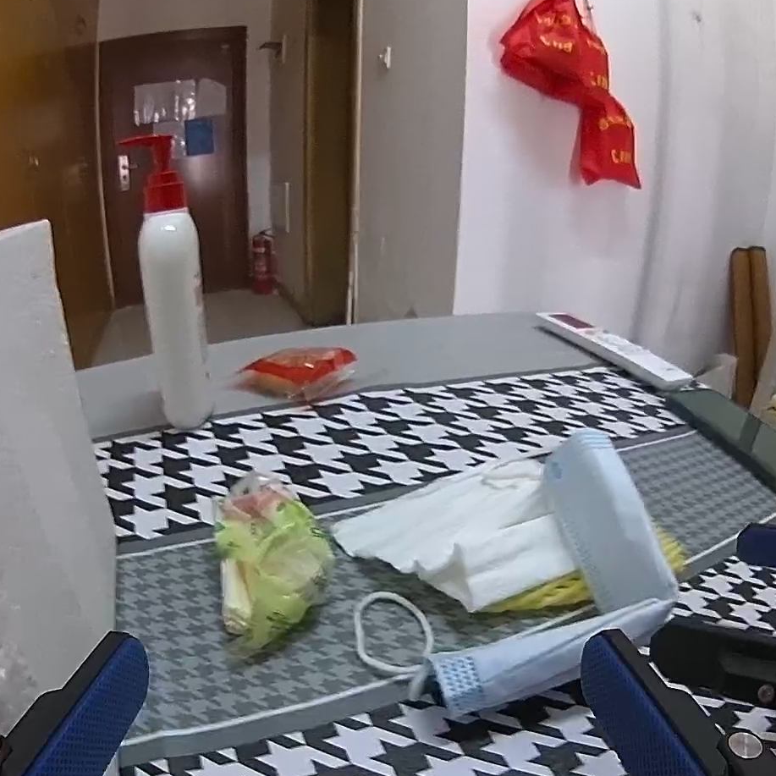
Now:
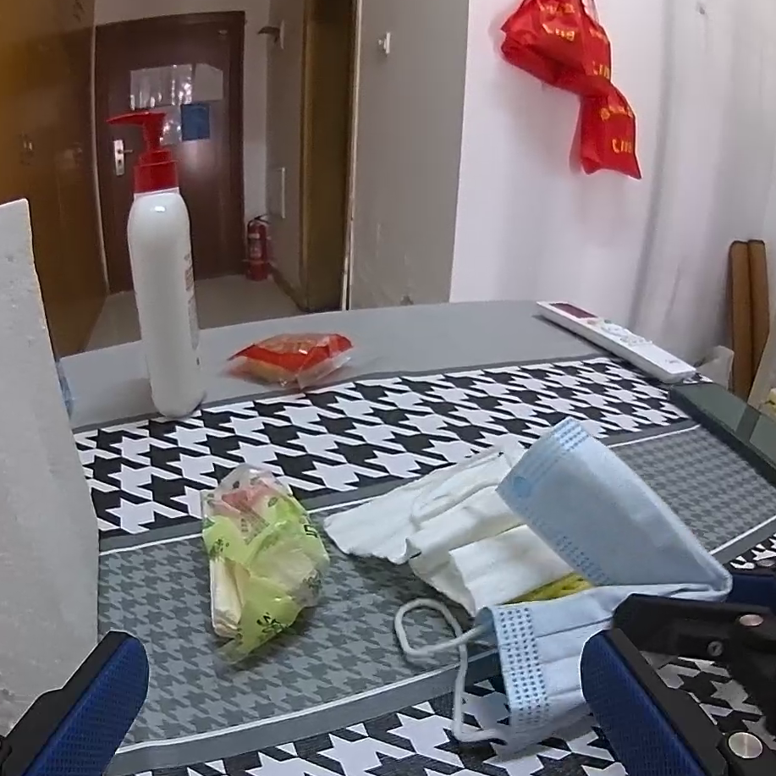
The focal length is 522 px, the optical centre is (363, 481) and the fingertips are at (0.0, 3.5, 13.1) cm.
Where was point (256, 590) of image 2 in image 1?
[266, 588]
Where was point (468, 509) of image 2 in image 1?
[469, 514]
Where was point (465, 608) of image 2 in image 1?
[464, 605]
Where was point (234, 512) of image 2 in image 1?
[245, 516]
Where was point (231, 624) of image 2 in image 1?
[242, 620]
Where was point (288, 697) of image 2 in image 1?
[295, 690]
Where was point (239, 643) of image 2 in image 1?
[250, 638]
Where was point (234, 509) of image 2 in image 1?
[245, 514]
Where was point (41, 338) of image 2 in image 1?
[62, 353]
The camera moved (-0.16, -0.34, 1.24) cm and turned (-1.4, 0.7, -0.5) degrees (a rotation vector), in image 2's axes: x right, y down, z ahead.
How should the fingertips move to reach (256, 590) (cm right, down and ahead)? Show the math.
Same point in image 1: (266, 588)
Lens distortion: small
Without the rotation = (266, 588) rotated by (1.4, -0.7, 0.5) degrees = (259, 574)
Shift in y = 574 - 590 = -16 px
Pixels from centre = 574 - 481 = 93 px
Depth = (focal length * move down - pixels from centre * move ahead) / shift = (522 * (-0.34) - 93 * 1.24) / (-16) = (-177.48 - 115.32) / (-16) = -292.8 / (-16) = 18.3 cm
Right of the camera = (x - centre x) * depth / focal length = (256 - 363) * 18.3 / 522 = -3.8 cm
Down from the camera = (y - centre y) * depth / focal length = (590 - 481) * 18.3 / 522 = 3.8 cm
Offset = (right, down, depth) - fingertips = (-3.8, 3.8, 18.3) - (0.0, 3.5, 13.1) = (-3.8, 0.3, 5.2) cm
Would the fingertips close on that exact spot? no
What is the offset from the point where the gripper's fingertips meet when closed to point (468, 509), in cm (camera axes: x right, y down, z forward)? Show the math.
Same point in image 1: (469, 514)
Lens distortion: small
Without the rotation = (469, 514) rotated by (1.4, -0.7, 0.5) degrees = (462, 502)
Shift in y = 502 - 509 = -7 px, too small to triangulate
Depth by eye: about 21.1 cm
Right of the camera = (x - centre x) * depth / focal length = (468 - 363) * 21.1 / 522 = 4.2 cm
Down from the camera = (y - centre y) * depth / focal length = (509 - 481) * 21.1 / 522 = 1.1 cm
Offset = (right, down, depth) - fingertips = (4.2, 1.1, 21.1) - (0.0, 3.5, 13.1) = (4.2, -2.4, 8.0) cm
Would the fingertips close on that exact spot? no
